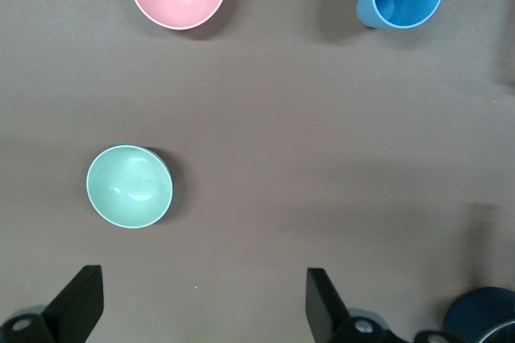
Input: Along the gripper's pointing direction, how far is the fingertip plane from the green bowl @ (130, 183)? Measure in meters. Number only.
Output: 0.417
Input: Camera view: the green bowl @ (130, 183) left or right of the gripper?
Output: left
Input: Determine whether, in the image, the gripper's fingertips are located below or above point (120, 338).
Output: above
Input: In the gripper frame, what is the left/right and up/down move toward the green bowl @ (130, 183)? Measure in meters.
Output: left: 0.154, down: 0.046
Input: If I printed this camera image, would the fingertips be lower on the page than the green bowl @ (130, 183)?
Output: yes
